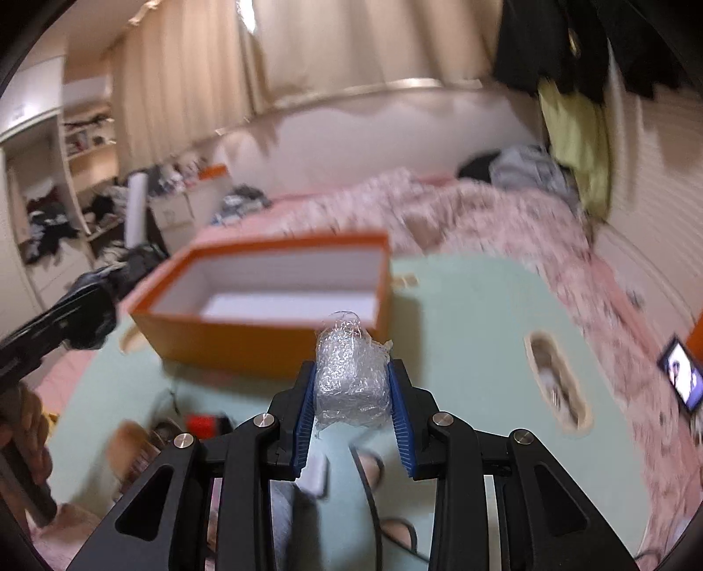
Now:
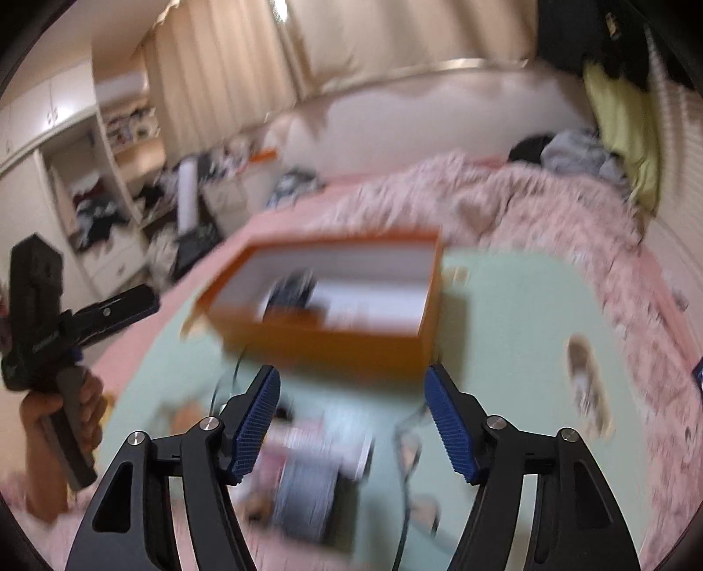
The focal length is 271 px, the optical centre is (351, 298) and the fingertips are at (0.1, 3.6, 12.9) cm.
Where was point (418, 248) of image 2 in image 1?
[366, 250]
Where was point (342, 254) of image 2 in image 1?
[289, 257]
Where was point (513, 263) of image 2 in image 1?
[463, 267]
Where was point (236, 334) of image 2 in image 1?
[176, 346]
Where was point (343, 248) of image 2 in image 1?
[289, 252]
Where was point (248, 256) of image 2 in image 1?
[190, 261]
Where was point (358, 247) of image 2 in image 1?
[305, 250]
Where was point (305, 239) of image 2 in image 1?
[250, 243]
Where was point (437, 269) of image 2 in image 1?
[386, 270]
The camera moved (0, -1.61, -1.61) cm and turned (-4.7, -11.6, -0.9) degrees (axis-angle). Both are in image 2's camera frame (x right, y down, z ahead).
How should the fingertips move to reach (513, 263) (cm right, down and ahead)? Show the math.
Match in image 1: (463, 267)
Lens distortion: too large to triangulate
Depth: about 28.1 cm
Right of the camera: about 19.4 cm
Down from the camera: about -4.2 cm
Offset = (right, down, depth) - fingertips = (19.4, -4.2, 28.1) - (0.1, 3.6, 12.9) = (19.3, -7.8, 15.2) cm
Would the fingertips close on that exact spot? no
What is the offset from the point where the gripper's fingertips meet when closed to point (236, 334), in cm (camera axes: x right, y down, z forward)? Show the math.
Match in image 1: (176, 346)
Lens distortion: too large to triangulate
Depth: about 25.0 cm
Right of the camera: about -11.3 cm
Down from the camera: about 3.6 cm
Offset = (right, down, depth) - fingertips = (-11.3, 3.6, 25.0) - (0.1, 3.6, 12.9) = (-11.4, 0.0, 12.1) cm
Would the fingertips close on that exact spot? no
